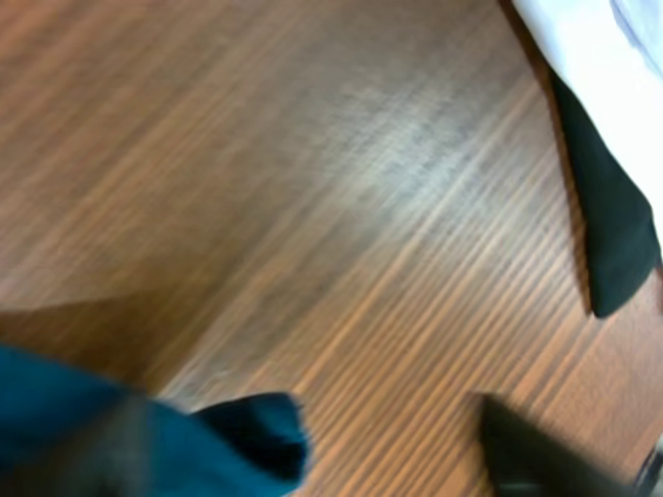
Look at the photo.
Operator: depth of the spot at pixel (636, 305)
a. 25.2 centimetres b. 15.2 centimetres c. 41.5 centimetres
Robot: a.
Operator: What distance is the spot at pixel (517, 228) from the camera at?
a. 6.7 centimetres b. 18.9 centimetres c. 4.0 centimetres d. 11.3 centimetres
Robot: b.
Operator: What's the straight distance from the spot at pixel (249, 75) over to the spot at pixel (626, 87)?
a. 14.8 centimetres b. 4.2 centimetres c. 7.9 centimetres
Robot: a.
Operator: Depth reading at the spot at pixel (278, 210)?
a. 13.5 centimetres b. 2.3 centimetres c. 4.2 centimetres d. 7.5 centimetres
Robot: a.
Operator: Work out how far the spot at pixel (249, 75) is from the camera's viewpoint.
a. 6.8 centimetres b. 12.1 centimetres
Robot: b.
Operator: Estimate the extra distance from the camera to the spot at pixel (626, 87) compared with the spot at pixel (163, 130).
a. 12.4 centimetres b. 25.3 centimetres c. 6.1 centimetres
Robot: c.
